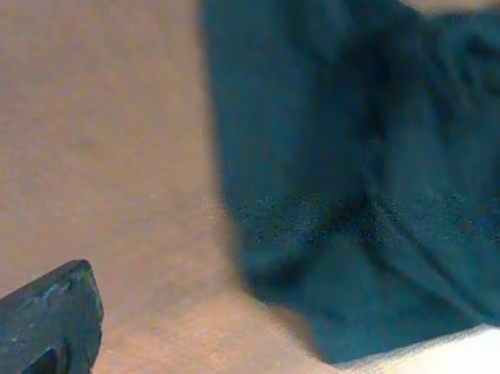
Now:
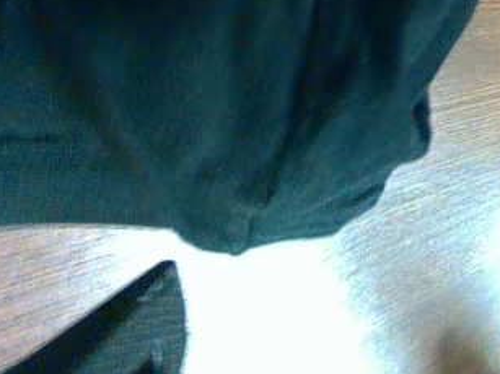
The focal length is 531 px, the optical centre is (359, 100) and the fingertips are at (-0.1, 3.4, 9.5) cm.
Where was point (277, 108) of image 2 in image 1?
[489, 242]
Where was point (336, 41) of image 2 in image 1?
[492, 207]
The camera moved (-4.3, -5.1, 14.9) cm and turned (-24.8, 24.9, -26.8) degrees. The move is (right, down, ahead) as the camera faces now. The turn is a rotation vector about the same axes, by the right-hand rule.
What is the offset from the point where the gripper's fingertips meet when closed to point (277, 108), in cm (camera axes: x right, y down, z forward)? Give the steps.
Same point in image 1: (489, 242)
Lens distortion: small
With the camera's turn undone = (489, 242) rotated by (24.8, -24.9, 26.8) degrees = (236, 1)
Disparity in y = 1 - 108 = -107 px
Pixels from centre = 1 - 100 = -99 px
Depth = (focal length * move down - pixels from centre * move ahead) / disparity = (531 * (-5.1) - (-99) * 14.9) / (-107) = (-2708.1 - (-1475.1)) / (-107) = -1233 / (-107) = 11.5 cm
Right of the camera = (x - centre x) * depth / focal length = (277 - 359) * 11.5 / 531 = -1.8 cm
Down from the camera = (y - centre y) * depth / focal length = (108 - 100) * 11.5 / 531 = 0.2 cm
From the fingertips = (right, down, depth) - fingertips = (-1.8, 0.2, 11.5) - (-0.1, 3.4, 9.5) = (-1.7, -3.2, 2.0) cm
Between the fingers? no
